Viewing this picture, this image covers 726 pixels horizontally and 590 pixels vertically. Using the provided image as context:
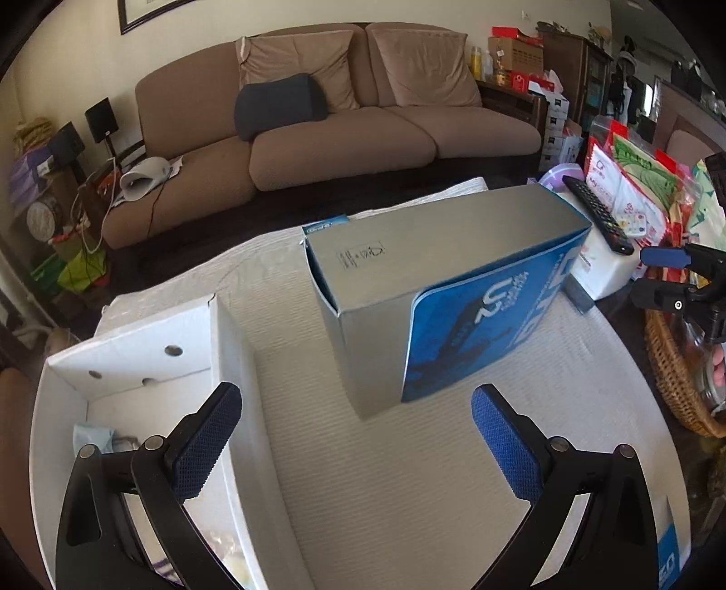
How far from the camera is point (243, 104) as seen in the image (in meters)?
0.948

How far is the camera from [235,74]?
915mm

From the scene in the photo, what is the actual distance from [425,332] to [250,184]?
0.854 m

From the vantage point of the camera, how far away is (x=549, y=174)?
0.401 meters

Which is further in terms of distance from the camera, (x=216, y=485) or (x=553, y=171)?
(x=553, y=171)

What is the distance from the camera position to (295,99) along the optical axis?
94.8cm

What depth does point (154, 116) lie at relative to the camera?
35.52 inches

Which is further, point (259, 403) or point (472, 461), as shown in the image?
point (259, 403)

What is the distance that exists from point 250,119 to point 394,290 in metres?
1.246

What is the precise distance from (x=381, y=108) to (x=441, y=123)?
375mm

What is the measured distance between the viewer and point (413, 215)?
179 millimetres

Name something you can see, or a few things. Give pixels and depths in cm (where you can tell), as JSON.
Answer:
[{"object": "pale blue cloth", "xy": [93, 435]}, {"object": "table", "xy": [386, 476], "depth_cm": 22.2}]

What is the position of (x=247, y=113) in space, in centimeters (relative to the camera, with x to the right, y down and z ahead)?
(-48.6, -82.3, 96.1)

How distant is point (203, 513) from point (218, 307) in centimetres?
21.4

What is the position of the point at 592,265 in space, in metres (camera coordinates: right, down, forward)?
(0.346, -0.050, 0.300)

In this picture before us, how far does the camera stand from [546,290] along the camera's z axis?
0.201m

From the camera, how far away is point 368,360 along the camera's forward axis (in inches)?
6.85

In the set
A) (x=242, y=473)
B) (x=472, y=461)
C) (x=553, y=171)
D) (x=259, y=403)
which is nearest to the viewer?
(x=242, y=473)
